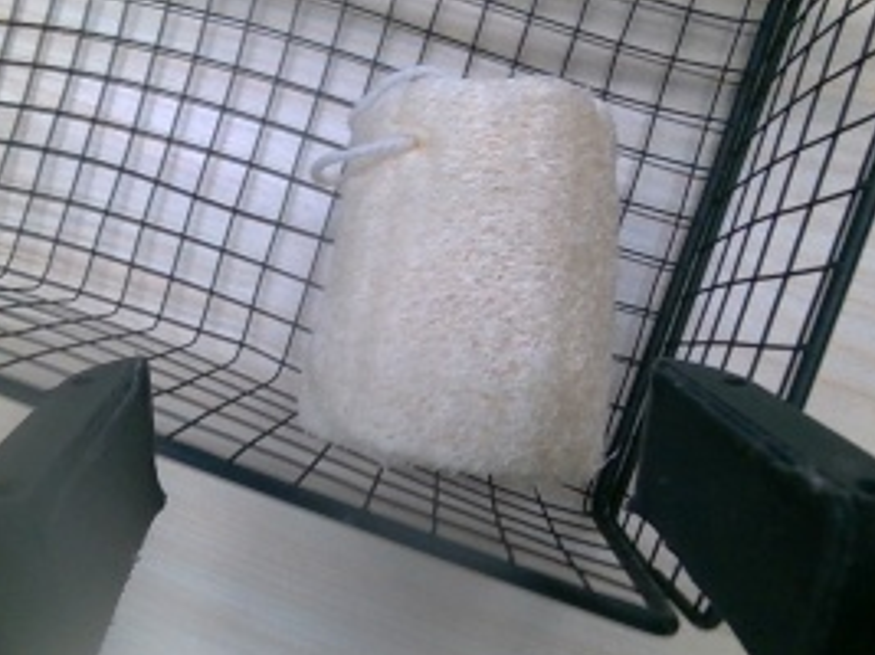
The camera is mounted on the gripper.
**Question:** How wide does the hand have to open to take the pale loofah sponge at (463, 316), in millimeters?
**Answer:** 58mm

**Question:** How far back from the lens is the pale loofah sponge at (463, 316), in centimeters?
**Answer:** 13.3cm

